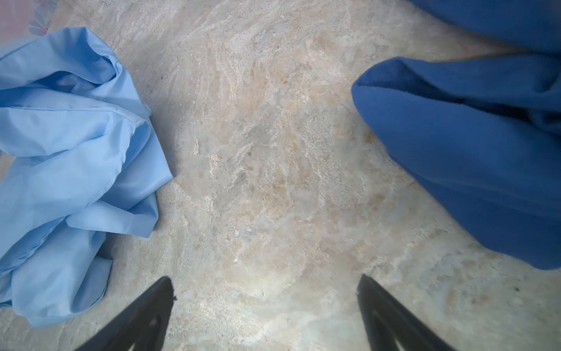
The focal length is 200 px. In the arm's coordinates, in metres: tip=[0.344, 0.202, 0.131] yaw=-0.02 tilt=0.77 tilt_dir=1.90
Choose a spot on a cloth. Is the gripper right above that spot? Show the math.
Cloth: pixel (88, 170)
Spot straight below the gripper: (301, 255)
Gap right in the picture ≈ -0.218 m
Gap up in the picture ≈ 0.085 m
Picture right, in the arm's axes = (cos(yaw), sin(yaw)) = (cos(-0.02), sin(-0.02)) = (1.000, -0.020)
Picture up, in the arm's axes = (-sin(yaw), cos(yaw)) = (0.020, 1.000)
Move = gap right × picture right + gap up × picture up = -0.218 × (1.000, -0.020) + 0.085 × (0.020, 1.000) = (-0.216, 0.089) m
Goal = tip + move = (0.344, 0.202) + (-0.216, 0.089) = (0.128, 0.291) m
Length of the move = √((-0.216)² + 0.089²) = 0.234 m
Lined up (within 0.02 m)? 0.234 ≥ 0.02, so no
